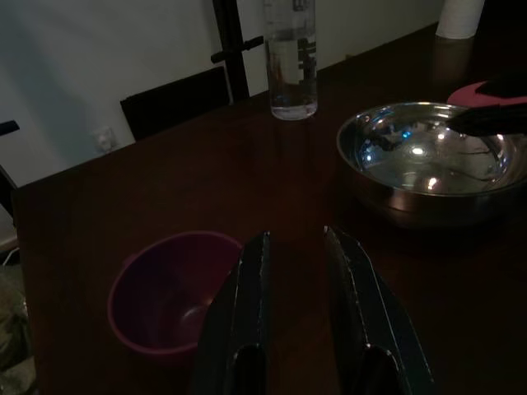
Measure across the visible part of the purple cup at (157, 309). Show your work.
Physical size ≈ 9.1 cm
Opposite edges: (138, 353), (193, 232)
Size in the image = √((193 − 138)² + (353 − 232)²) = 133 px
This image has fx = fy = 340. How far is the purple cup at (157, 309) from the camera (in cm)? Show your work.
Depth = focal length × physical size ÷ size in the image = 340 × 9.1 ÷ 133 = 23.3 cm
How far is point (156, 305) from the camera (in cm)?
24.7
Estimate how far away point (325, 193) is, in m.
0.363
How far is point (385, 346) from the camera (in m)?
0.065
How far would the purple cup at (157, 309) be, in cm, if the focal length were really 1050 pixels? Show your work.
Depth = focal length × physical size ÷ size in the image = 1050 × 9.1 ÷ 133 = 71.8 cm
